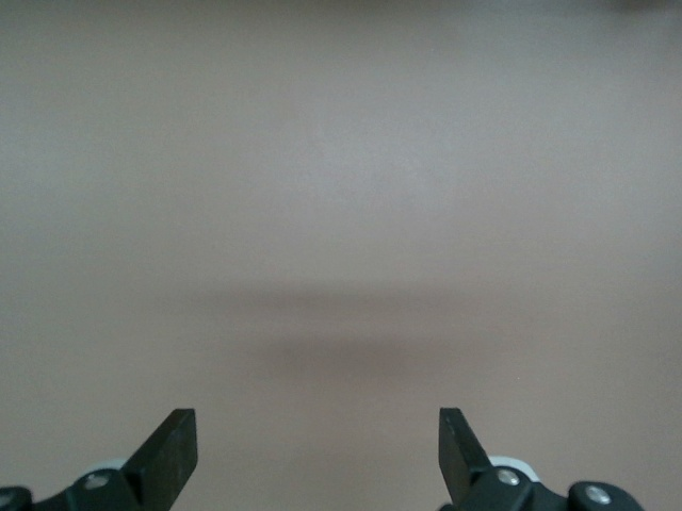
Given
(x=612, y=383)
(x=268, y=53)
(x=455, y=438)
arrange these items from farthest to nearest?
(x=612, y=383) → (x=268, y=53) → (x=455, y=438)

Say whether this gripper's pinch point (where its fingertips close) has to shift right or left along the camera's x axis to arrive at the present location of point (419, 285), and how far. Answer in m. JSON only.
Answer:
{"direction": "right", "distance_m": 0.110}

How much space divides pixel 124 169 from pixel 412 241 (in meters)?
0.39

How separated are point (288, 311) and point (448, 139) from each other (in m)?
0.31

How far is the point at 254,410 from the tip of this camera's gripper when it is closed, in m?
0.45

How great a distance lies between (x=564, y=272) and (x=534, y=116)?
0.676ft

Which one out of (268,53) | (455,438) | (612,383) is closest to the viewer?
(455,438)

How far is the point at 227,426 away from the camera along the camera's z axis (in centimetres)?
57.6

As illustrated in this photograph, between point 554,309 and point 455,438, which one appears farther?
point 554,309

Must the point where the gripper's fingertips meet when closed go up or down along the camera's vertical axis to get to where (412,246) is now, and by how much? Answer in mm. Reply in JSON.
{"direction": "up", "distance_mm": 80}

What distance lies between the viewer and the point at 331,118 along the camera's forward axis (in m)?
0.53

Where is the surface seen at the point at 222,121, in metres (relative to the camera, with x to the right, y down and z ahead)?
(-0.158, -0.179, 0.533)

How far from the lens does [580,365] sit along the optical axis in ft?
1.82

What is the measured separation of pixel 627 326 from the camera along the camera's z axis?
0.55 metres

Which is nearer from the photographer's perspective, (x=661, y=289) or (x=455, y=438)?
(x=455, y=438)

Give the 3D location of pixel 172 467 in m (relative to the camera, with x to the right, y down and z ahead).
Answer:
(-0.054, 0.066, 0.130)

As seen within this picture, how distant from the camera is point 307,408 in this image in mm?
570

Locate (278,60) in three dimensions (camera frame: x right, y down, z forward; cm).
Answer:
(-8.4, -25.5, 52.3)

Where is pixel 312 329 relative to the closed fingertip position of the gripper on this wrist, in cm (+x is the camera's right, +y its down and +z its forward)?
(-3.2, 3.2, 39.5)

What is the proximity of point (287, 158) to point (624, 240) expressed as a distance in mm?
455

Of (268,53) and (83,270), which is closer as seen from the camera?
(268,53)

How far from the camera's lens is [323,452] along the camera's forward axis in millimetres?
577

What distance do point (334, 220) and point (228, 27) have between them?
11.01 inches

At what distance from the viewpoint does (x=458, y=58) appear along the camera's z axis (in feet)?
1.70

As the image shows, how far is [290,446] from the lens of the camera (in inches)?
22.72

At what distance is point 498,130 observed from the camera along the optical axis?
20.73 inches

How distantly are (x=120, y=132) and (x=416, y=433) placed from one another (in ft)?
1.86
